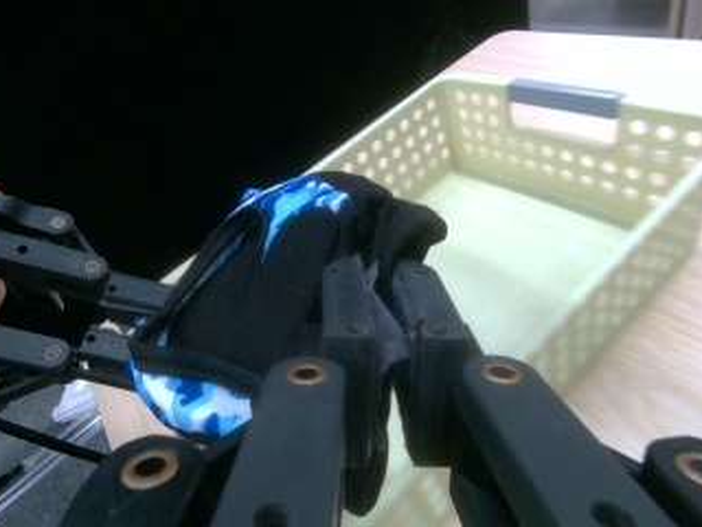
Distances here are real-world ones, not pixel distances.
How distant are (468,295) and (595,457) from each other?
27.9cm

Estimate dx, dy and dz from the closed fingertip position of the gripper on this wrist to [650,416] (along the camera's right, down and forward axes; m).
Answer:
(0.143, 0.069, 0.127)

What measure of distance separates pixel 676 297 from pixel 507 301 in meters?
0.091

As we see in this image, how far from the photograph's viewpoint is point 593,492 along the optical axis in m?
0.049

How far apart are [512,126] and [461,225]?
0.081 metres

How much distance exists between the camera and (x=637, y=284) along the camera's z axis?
0.830 feet

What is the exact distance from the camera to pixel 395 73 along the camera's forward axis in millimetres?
814

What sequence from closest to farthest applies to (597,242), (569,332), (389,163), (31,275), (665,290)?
(31,275), (569,332), (665,290), (597,242), (389,163)

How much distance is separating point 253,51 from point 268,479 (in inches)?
26.25

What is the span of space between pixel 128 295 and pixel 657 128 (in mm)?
292

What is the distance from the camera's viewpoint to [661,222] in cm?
22.0

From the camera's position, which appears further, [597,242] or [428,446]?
[597,242]

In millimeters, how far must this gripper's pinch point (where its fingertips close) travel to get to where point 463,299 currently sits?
227

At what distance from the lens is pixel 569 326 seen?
21.6 centimetres

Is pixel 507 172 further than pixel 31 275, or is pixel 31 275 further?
pixel 507 172

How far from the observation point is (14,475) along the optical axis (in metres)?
1.210

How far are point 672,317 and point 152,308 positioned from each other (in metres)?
0.270

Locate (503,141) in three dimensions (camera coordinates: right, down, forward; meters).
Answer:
(0.117, -0.094, 0.372)

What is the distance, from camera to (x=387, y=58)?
0.788 metres

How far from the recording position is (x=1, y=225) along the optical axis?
171mm

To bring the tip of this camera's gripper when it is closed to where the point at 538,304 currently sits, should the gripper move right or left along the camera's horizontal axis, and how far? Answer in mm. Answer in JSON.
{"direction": "right", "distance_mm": 114}

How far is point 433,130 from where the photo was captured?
1.300 ft

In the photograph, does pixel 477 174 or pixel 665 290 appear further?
pixel 477 174

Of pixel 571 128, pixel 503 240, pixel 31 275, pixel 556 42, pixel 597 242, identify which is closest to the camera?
pixel 31 275

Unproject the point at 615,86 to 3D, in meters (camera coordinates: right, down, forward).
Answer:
(0.237, -0.159, 0.435)

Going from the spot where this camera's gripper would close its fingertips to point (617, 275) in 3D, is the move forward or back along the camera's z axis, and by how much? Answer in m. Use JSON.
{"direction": "forward", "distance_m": 0.112}

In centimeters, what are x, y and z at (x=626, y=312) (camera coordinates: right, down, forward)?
(14.8, 2.7, 26.3)
